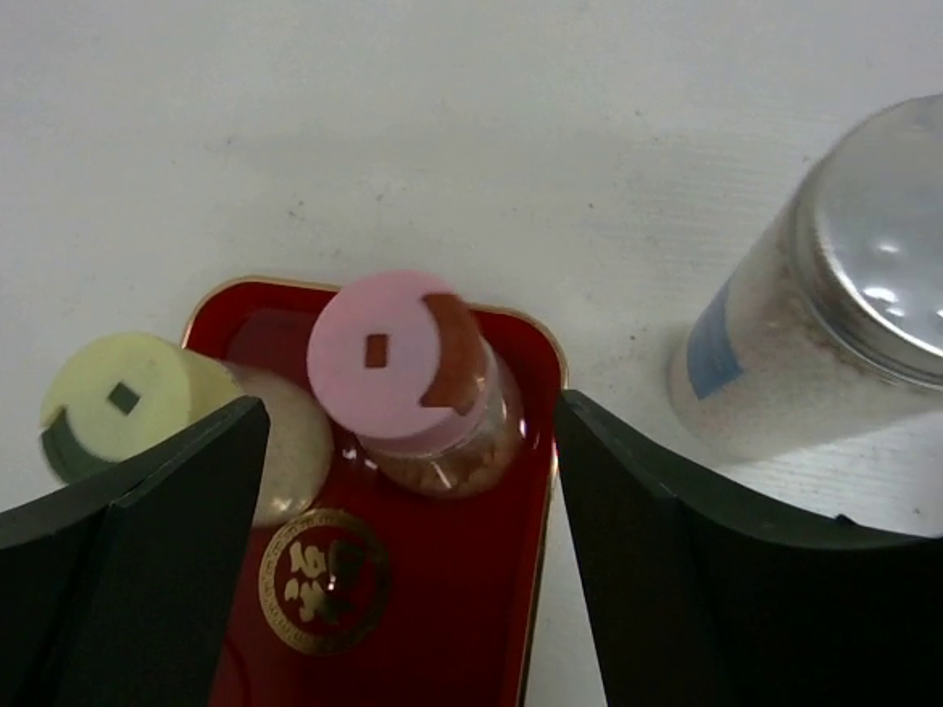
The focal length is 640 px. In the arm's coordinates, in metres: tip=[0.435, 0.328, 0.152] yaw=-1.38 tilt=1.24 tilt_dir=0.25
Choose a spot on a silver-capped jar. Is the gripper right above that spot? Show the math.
Silver-capped jar: at (832, 313)
Where the gripper would land: (419, 420)
Offset right in the picture: about 0.088 m
Offset up in the picture: about 0.011 m
Picture right, in the arm's axes = (cos(yaw), sin(yaw)) = (cos(-1.38), sin(-1.38)) = (0.190, -0.982)
Picture up, in the arm's axes = (-sin(yaw), cos(yaw)) = (0.982, 0.190)
Move = offset right * picture right + offset up * picture up = 0.088 * (0.190, -0.982) + 0.011 * (0.982, 0.190) = (0.028, -0.084) m
Goal = tip + move = (0.435, 0.328) + (0.028, -0.084) = (0.463, 0.244) m
Distance to move = sqrt(0.028^2 + (-0.084)^2) = 0.089 m
Lined up (within 0.02 m)? 0.089 >= 0.02, so no
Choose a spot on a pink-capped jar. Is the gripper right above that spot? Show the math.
Pink-capped jar: at (390, 359)
Where the gripper would land: (419, 420)
Offset right in the picture: about -0.007 m
Offset up in the picture: about 0.016 m
Picture right, in the arm's axes = (cos(yaw), sin(yaw)) = (cos(-1.38), sin(-1.38)) = (0.190, -0.982)
Picture up, in the arm's axes = (-sin(yaw), cos(yaw)) = (0.982, 0.190)
Move = offset right * picture right + offset up * picture up = -0.007 * (0.190, -0.982) + 0.016 * (0.982, 0.190) = (0.014, 0.010) m
Goal = tip + move = (0.435, 0.328) + (0.014, 0.010) = (0.449, 0.338) m
Distance to move = sqrt(0.014^2 + 0.010^2) = 0.017 m
Lined up (within 0.02 m)? 0.017 < 0.02, so yes
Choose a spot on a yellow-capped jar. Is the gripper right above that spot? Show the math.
Yellow-capped jar: at (121, 401)
Where the gripper would land: (419, 420)
Offset right in the picture: about -0.084 m
Offset up in the picture: about 0.008 m
Picture right, in the arm's axes = (cos(yaw), sin(yaw)) = (cos(-1.38), sin(-1.38)) = (0.190, -0.982)
Picture up, in the arm's axes = (-sin(yaw), cos(yaw)) = (0.982, 0.190)
Move = offset right * picture right + offset up * picture up = -0.084 * (0.190, -0.982) + 0.008 * (0.982, 0.190) = (-0.008, 0.084) m
Goal = tip + move = (0.435, 0.328) + (-0.008, 0.084) = (0.427, 0.412) m
Distance to move = sqrt((-0.008)^2 + 0.084^2) = 0.084 m
Lined up (within 0.02 m)? 0.084 >= 0.02, so no
